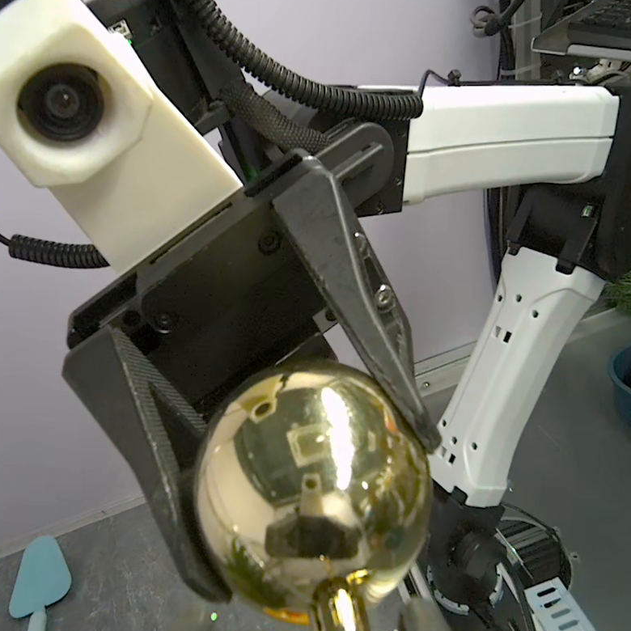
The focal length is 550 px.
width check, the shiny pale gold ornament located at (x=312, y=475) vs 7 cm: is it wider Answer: no
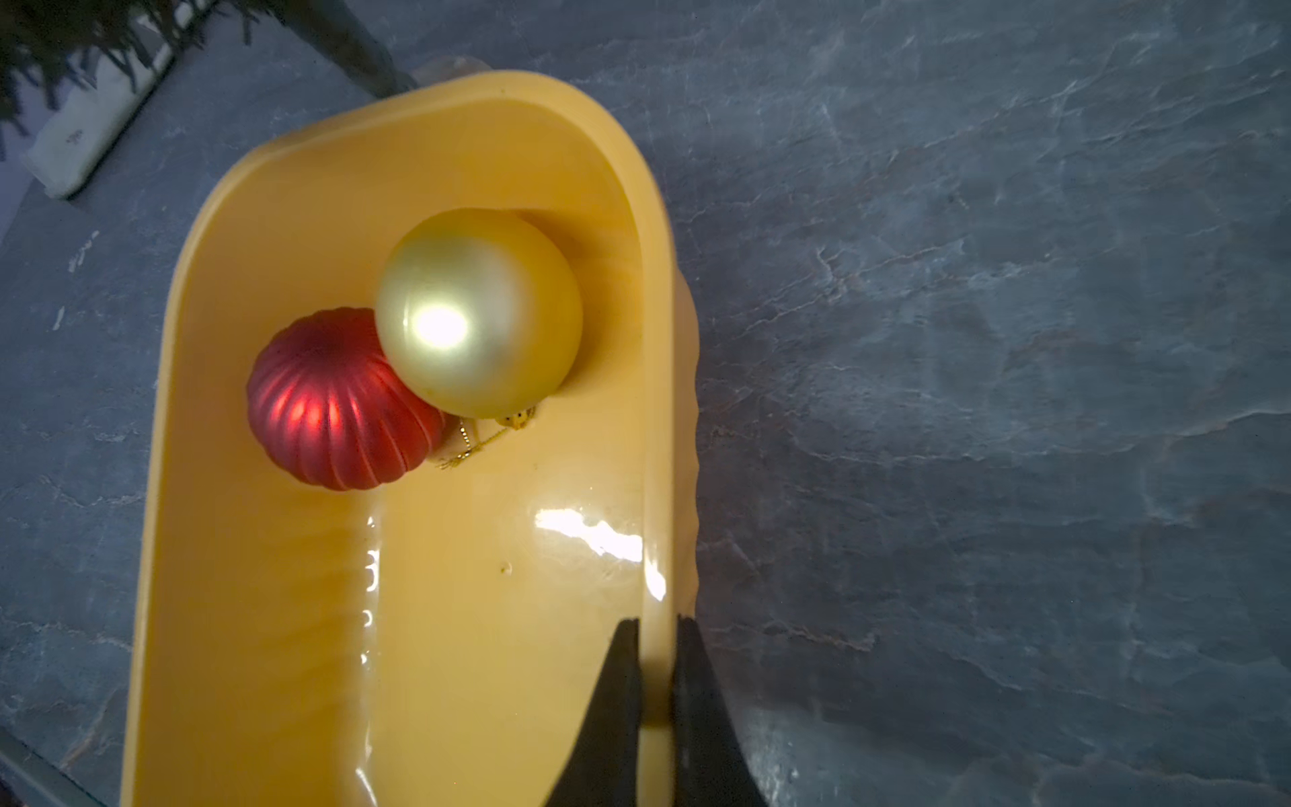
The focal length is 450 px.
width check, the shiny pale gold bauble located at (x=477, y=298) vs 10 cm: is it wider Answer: no
